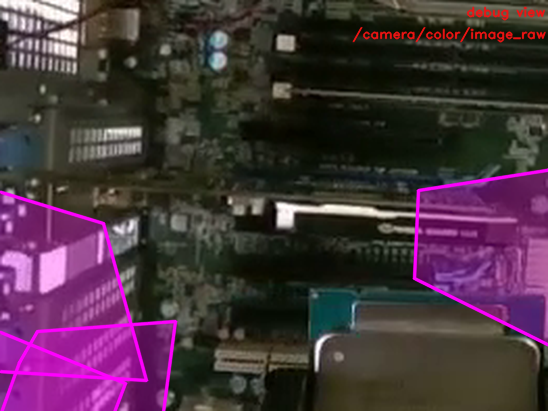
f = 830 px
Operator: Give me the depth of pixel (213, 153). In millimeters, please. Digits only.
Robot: 379
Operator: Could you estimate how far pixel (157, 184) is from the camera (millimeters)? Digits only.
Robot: 324
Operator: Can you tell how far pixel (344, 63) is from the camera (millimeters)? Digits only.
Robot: 362
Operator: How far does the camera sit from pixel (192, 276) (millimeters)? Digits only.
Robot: 386
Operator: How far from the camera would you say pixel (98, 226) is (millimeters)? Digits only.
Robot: 328
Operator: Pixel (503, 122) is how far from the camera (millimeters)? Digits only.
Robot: 361
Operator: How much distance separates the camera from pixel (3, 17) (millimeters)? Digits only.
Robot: 270
